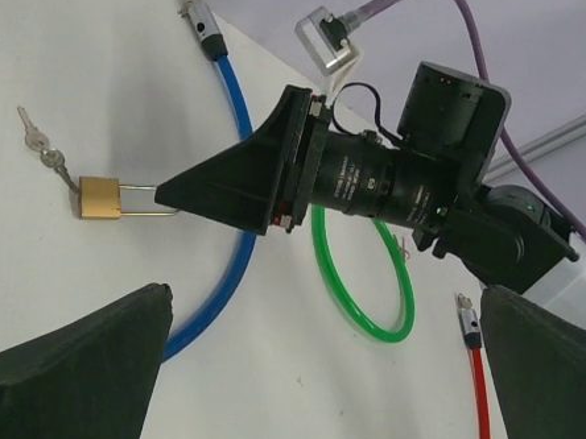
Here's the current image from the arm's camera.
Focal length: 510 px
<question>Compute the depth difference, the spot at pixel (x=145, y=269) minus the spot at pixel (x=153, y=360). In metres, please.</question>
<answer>0.253 m.</answer>
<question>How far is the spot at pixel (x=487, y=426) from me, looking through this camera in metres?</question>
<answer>0.679 m.</answer>
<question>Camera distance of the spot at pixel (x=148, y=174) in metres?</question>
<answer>0.436 m.</answer>
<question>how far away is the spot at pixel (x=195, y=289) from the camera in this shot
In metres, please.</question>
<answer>0.419 m.</answer>
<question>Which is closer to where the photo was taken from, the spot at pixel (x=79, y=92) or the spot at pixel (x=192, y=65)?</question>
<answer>The spot at pixel (x=79, y=92).</answer>
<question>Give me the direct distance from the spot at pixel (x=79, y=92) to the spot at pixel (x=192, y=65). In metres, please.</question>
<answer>0.154 m.</answer>
